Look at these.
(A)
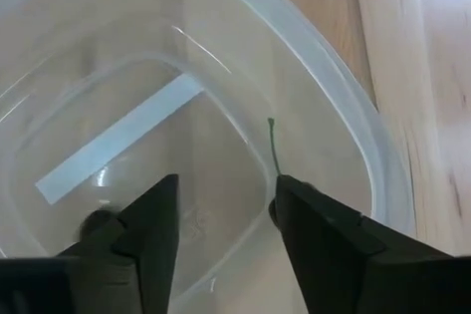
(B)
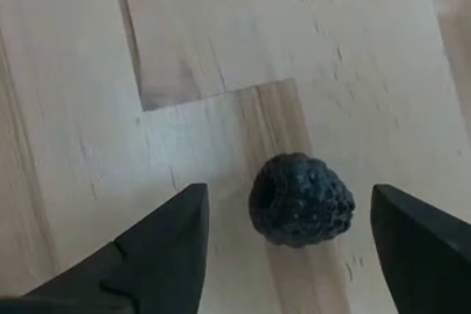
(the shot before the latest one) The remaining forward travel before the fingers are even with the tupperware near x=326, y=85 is 0.068 meters.
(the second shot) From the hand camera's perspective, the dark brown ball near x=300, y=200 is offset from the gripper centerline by 0.002 meters up.
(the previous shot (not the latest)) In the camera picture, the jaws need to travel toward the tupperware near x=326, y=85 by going up.
